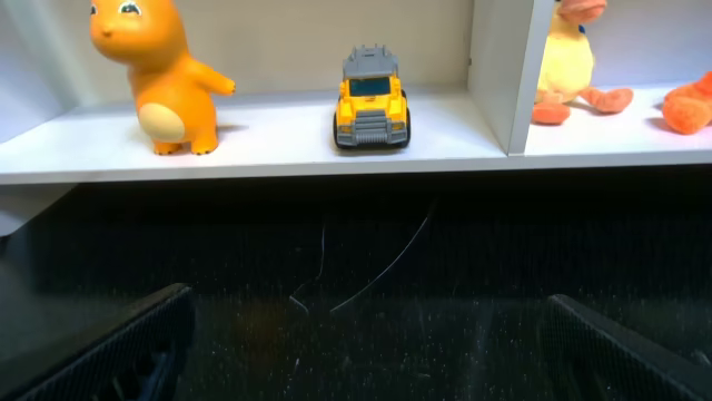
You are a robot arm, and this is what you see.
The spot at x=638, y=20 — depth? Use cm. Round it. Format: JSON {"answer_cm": 36}
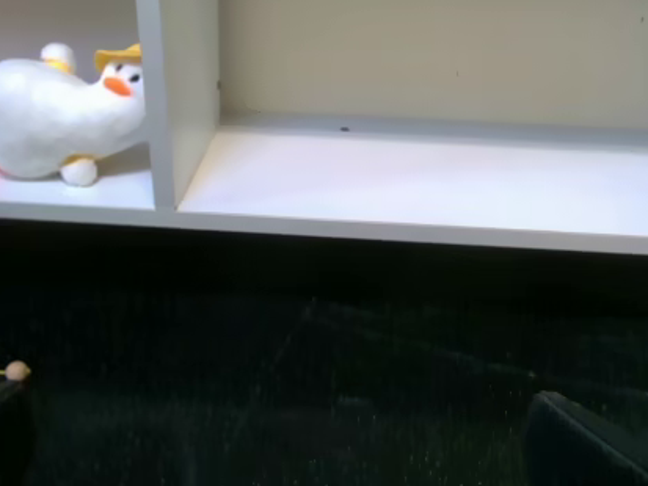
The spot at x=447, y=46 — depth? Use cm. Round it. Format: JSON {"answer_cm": 45}
